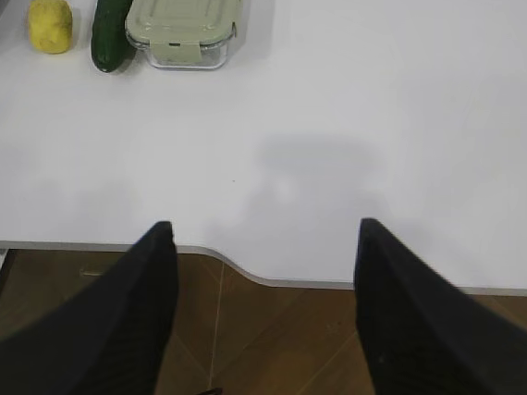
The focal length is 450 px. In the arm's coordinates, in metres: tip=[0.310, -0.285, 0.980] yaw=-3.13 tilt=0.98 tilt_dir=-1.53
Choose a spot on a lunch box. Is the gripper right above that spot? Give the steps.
Lunch box: pixel (189, 6)
Spot straight below the gripper: (273, 364)
Offset right in the picture ≈ -0.070 m
Offset up in the picture ≈ 0.307 m
Picture right, in the arm's axes = (cos(yaw), sin(yaw)) = (cos(-3.13), sin(-3.13)) = (-1.000, -0.012)
Picture up, in the arm's axes = (-sin(yaw), cos(yaw)) = (0.012, -1.000)
Move = offset right * picture right + offset up * picture up = -0.070 * (-1.000, -0.012) + 0.307 * (0.012, -1.000) = (0.074, -0.306) m
Target = tip + move = (0.310, -0.285) + (0.074, -0.306) = (0.384, -0.591) m
Distance to move = sqrt(0.074^2 + (-0.306)^2) = 0.315 m
Lined up (within 0.02 m)? 0.315 >= 0.02, so no
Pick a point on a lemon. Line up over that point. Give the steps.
Lemon: pixel (49, 24)
Spot straight below the gripper: (273, 364)
Offset right in the picture ≈ -0.213 m
Offset up in the picture ≈ 0.313 m
Picture right, in the arm's axes = (cos(yaw), sin(yaw)) = (cos(-3.13), sin(-3.13)) = (-1.000, -0.012)
Picture up, in the arm's axes = (-sin(yaw), cos(yaw)) = (0.012, -1.000)
Move = offset right * picture right + offset up * picture up = -0.213 * (-1.000, -0.012) + 0.313 * (0.012, -1.000) = (0.217, -0.310) m
Target = tip + move = (0.310, -0.285) + (0.217, -0.310) = (0.527, -0.595) m
Distance to move = sqrt(0.217^2 + (-0.310)^2) = 0.378 m
Lined up before the move (within 0.02 m)? 0.378 >= 0.02, so no
